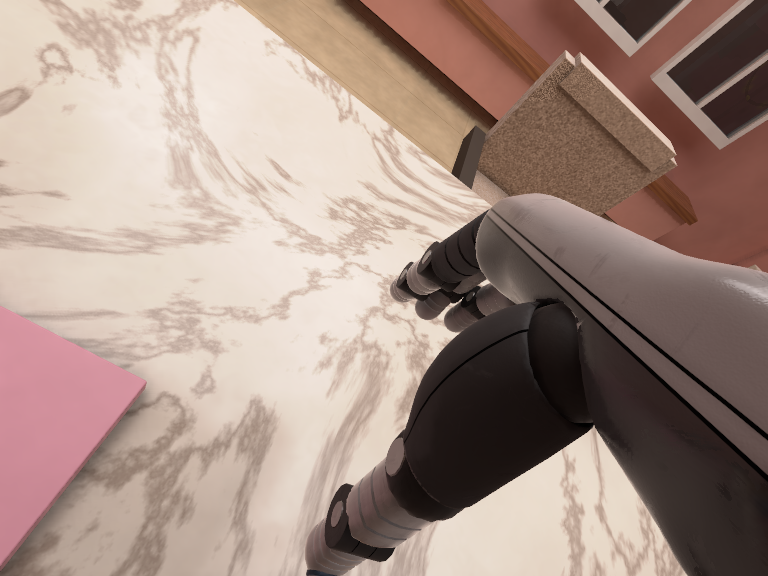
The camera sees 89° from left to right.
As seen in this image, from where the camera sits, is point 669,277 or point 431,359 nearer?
point 669,277

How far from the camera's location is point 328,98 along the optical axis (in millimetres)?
695

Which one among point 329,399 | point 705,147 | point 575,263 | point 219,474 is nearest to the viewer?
point 575,263

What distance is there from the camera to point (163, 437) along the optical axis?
0.332 metres

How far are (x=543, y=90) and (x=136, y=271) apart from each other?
1.279 meters

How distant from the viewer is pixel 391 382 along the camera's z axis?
0.481 meters

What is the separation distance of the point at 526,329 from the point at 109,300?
1.280ft

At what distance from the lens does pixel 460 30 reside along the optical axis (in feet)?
8.102

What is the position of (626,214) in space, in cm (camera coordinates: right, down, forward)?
(188.0, -57.0, 300.6)

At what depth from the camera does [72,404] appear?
29.5 centimetres

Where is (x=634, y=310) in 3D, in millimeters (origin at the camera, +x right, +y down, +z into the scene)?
(53, 5, 82)

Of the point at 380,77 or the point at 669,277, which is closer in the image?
the point at 669,277

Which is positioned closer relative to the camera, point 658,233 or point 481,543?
point 481,543

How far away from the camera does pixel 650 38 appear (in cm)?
253.7

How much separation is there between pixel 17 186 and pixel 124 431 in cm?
25.4

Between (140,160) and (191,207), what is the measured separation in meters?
0.076

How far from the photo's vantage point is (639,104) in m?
2.813

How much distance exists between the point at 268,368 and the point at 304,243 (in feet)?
0.583

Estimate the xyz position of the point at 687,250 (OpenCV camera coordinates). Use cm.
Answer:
(273.3, -33.8, 349.2)

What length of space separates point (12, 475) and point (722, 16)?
3384 mm

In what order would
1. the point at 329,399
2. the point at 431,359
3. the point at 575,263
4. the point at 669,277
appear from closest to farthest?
1. the point at 669,277
2. the point at 575,263
3. the point at 329,399
4. the point at 431,359

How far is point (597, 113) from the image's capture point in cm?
121.8

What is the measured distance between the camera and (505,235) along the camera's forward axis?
13.9 cm
